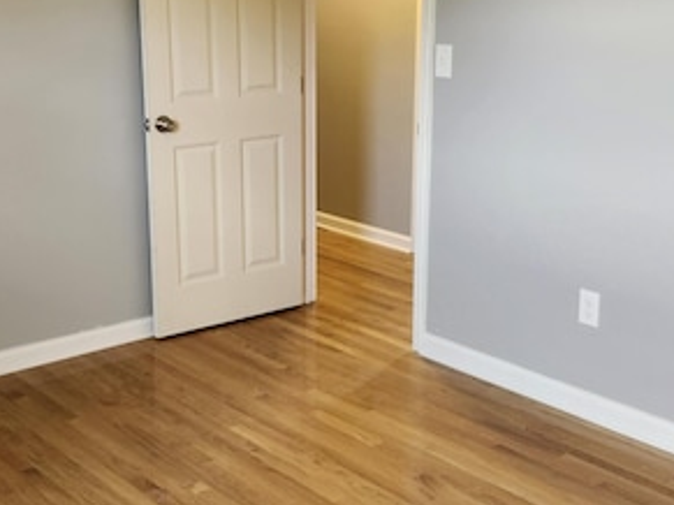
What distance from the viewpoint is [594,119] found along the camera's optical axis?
128 inches

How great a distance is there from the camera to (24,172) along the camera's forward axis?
12.0ft

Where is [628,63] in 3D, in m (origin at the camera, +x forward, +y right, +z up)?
(3.11, 0.90, 0.58)

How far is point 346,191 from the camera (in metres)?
5.81

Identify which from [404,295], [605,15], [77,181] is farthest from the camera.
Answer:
[404,295]

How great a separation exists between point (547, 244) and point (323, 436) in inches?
39.7

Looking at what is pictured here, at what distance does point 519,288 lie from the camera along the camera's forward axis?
3.60 m

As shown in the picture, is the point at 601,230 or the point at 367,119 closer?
the point at 601,230

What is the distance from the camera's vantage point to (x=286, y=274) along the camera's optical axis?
4468 mm

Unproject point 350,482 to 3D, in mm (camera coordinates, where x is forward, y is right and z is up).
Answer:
(2998, 40, -680)

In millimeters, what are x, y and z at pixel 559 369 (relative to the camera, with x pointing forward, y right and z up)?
(3522, 768, -403)

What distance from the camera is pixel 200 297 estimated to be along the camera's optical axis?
13.7ft

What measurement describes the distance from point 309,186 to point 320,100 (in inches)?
57.7

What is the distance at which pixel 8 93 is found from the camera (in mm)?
3557

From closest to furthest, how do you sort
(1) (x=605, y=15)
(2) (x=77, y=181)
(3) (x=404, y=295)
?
(1) (x=605, y=15) → (2) (x=77, y=181) → (3) (x=404, y=295)

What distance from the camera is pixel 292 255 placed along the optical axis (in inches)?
176

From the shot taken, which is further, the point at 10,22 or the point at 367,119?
the point at 367,119

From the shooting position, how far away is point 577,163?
3.32 meters

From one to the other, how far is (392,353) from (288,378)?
48 centimetres

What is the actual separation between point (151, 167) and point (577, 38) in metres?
1.69

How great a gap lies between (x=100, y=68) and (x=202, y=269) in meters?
0.93

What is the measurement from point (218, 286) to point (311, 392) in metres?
0.81
